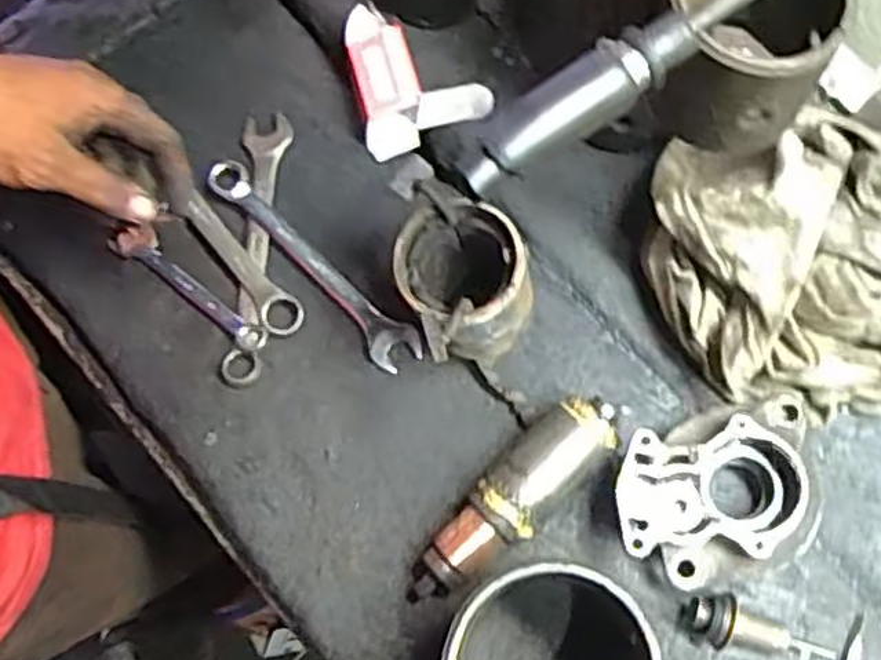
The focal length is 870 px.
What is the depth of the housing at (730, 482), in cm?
54.1
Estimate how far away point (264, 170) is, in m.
0.608
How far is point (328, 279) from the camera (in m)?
0.606
